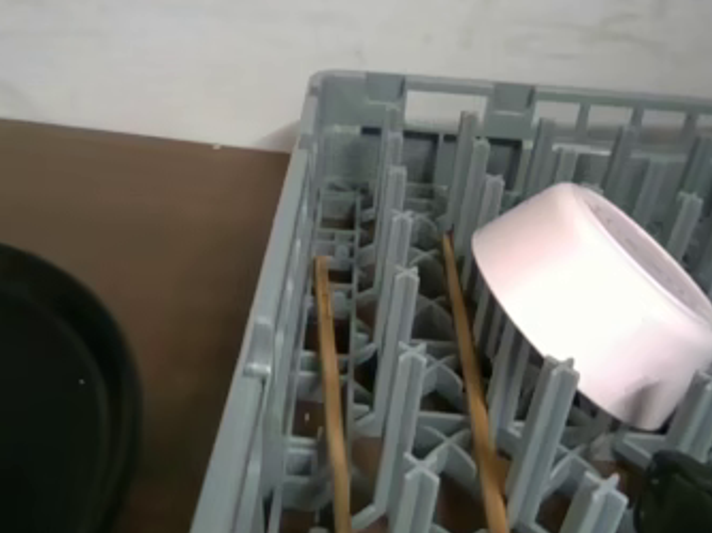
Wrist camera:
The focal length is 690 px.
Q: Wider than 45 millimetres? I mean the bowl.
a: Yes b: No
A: a
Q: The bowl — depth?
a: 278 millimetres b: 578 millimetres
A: a
